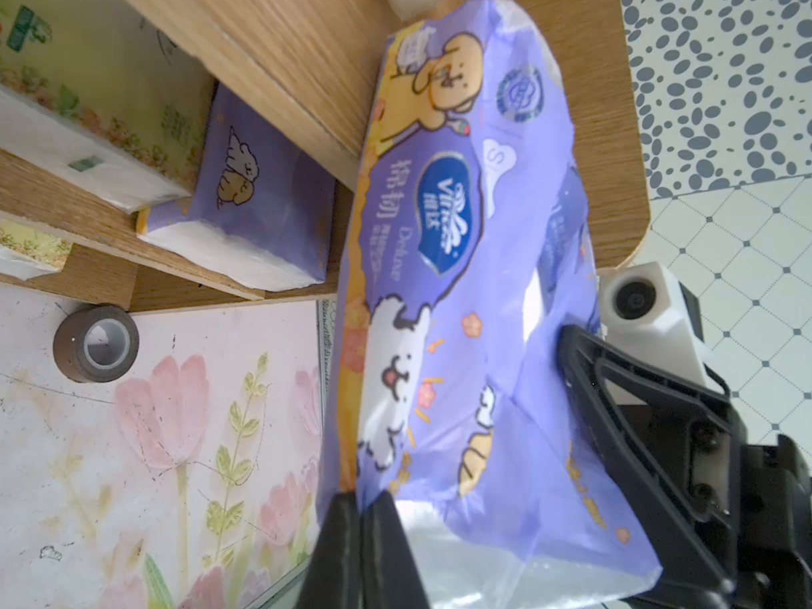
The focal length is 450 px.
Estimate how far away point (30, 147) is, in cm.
17.8
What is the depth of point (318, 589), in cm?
6.8
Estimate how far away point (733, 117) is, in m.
0.49
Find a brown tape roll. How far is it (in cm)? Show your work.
Pixel: (95, 342)
Edge pixels: (92, 307), (99, 382)
Size in pixels = √((99 − 92)² + (382 − 307)²) = 75 px
True size ≈ 5.6 cm
Distance from the camera = focal length × true size ÷ size in pixels = 450 × 5.6 ÷ 75 = 33.6 cm
